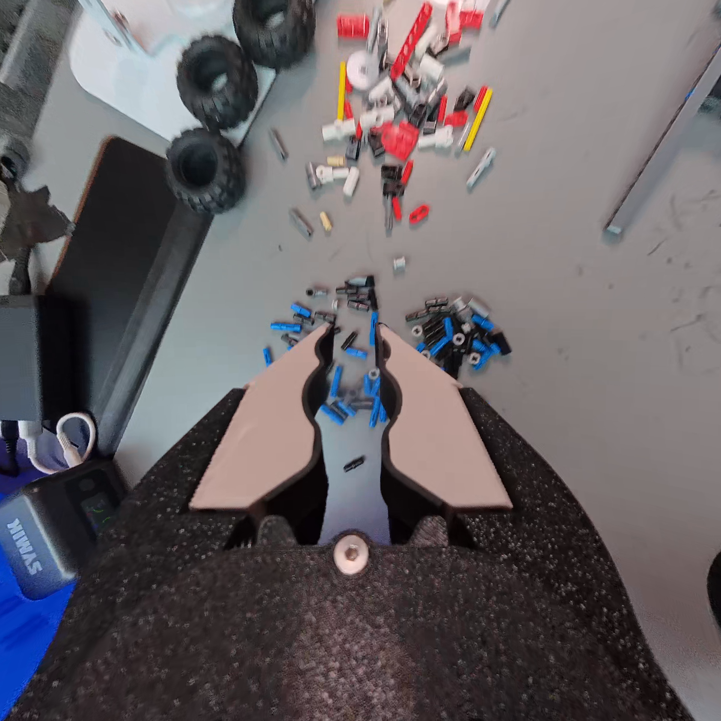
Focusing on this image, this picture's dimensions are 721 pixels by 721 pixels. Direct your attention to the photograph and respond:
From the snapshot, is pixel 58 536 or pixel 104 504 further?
pixel 104 504

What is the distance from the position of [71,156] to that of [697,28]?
0.464 meters

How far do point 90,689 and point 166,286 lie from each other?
10.49 inches

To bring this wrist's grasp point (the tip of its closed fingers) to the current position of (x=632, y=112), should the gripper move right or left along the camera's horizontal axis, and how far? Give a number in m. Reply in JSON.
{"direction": "right", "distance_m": 0.180}

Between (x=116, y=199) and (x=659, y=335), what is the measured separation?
1.392ft

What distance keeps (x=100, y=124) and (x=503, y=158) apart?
1.060ft

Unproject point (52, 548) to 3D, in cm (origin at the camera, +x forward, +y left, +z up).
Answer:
(20.1, 20.5, -12.5)

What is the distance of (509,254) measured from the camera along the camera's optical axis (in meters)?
0.215

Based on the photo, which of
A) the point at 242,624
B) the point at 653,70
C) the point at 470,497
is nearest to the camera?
the point at 242,624

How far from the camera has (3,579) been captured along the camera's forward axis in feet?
0.713

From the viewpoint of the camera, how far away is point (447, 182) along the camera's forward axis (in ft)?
0.715

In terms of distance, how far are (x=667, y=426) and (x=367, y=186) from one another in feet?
0.881

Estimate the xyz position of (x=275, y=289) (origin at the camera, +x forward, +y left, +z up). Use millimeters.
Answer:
(238, 67, 56)

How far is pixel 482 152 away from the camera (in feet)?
0.701

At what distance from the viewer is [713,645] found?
0.204m

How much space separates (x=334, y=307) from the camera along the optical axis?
0.743 feet

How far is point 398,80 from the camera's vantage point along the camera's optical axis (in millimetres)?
212

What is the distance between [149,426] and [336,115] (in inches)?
11.38

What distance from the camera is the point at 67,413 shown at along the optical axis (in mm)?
258

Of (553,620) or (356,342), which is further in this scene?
(356,342)

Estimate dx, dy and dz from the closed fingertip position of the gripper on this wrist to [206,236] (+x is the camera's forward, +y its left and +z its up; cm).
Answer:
(9.1, 12.4, 8.5)

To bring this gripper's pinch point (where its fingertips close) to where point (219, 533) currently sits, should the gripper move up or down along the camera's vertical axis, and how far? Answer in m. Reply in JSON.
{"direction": "down", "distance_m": 0.048}

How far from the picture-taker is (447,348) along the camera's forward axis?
8.63 inches

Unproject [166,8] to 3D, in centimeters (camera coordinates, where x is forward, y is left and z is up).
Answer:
(22.9, 14.7, 26.6)

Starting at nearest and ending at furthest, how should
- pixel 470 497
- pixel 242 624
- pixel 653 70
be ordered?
pixel 242 624, pixel 470 497, pixel 653 70

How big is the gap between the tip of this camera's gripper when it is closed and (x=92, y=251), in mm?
262
